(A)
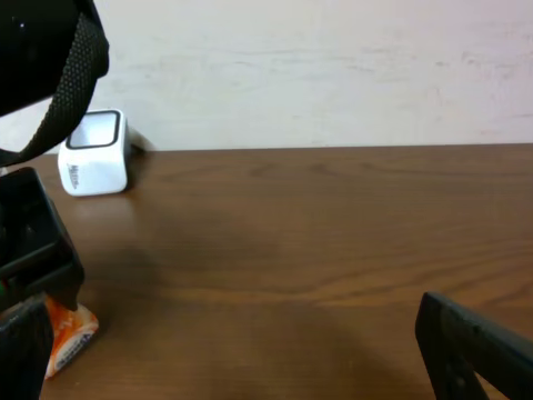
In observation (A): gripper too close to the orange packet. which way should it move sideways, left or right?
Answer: right
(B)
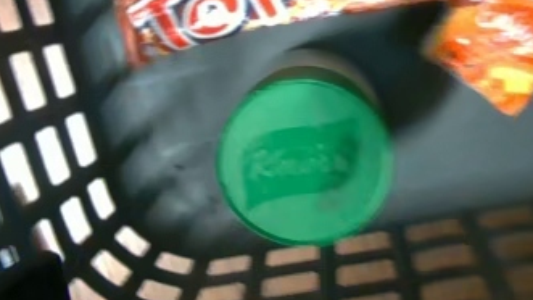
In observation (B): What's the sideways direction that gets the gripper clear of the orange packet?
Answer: left
